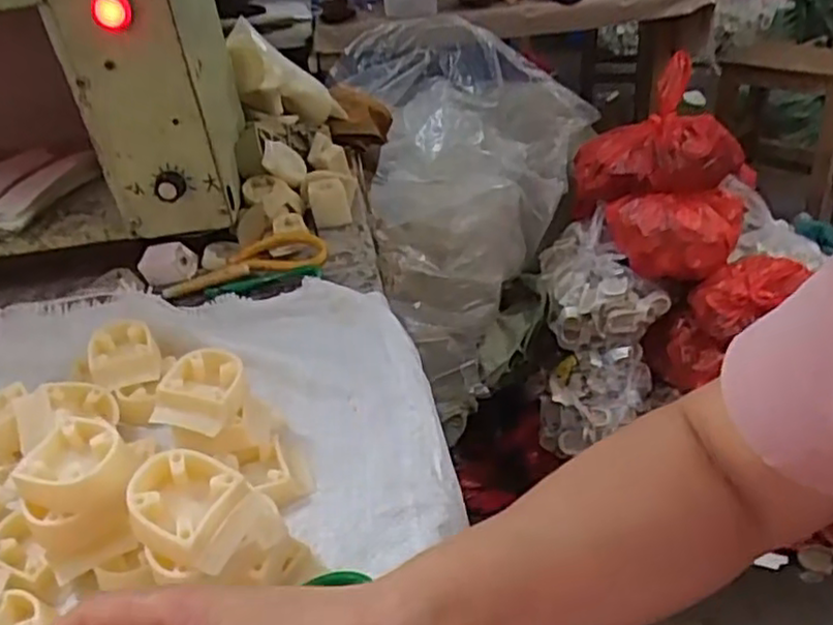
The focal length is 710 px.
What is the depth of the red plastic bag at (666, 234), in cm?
120.6
